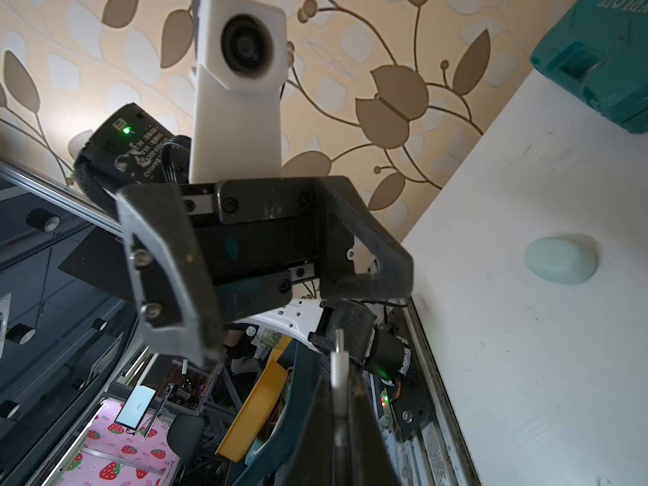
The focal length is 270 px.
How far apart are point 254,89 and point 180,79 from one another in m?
0.529

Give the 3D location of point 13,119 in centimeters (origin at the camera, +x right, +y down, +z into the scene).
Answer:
(-66.4, -24.7, 60.9)

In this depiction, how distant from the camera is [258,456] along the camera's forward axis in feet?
1.999

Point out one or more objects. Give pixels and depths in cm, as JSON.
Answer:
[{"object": "mint case", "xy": [560, 260], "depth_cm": 26.5}]

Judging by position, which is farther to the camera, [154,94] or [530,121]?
[154,94]

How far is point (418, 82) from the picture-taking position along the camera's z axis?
1.751 ft

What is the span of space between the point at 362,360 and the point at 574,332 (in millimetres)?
236

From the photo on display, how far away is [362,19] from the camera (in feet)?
1.630

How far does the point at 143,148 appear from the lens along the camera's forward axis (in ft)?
0.642

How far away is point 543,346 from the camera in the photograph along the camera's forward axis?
254 millimetres

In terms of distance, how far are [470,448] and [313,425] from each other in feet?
0.972

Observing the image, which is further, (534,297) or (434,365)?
(434,365)

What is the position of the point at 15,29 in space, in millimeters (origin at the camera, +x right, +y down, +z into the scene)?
(-584, -377, 537)

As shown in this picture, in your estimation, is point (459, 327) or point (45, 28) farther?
point (45, 28)

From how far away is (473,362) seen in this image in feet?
1.035

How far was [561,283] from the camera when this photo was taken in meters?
0.264

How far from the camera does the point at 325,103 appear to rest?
0.560 meters

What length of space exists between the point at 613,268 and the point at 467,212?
0.230m
